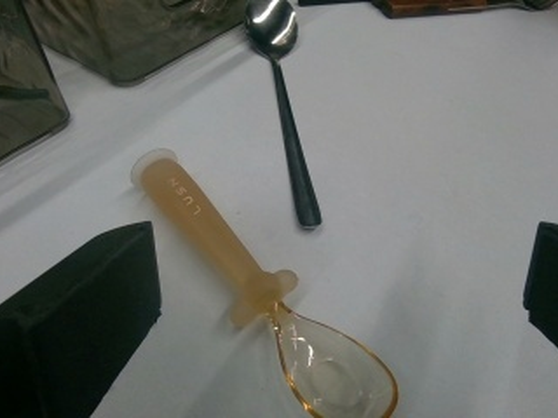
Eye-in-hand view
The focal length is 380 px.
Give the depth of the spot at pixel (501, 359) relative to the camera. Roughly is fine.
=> That's 5 inches.
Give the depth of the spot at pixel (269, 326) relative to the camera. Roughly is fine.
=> That's 5 inches.
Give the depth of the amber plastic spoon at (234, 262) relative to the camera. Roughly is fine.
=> That's 5 inches.
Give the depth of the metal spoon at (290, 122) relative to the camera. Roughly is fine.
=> That's 8 inches.
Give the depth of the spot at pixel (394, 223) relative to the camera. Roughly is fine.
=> That's 7 inches.
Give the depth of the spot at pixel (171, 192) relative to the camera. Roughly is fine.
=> That's 6 inches.
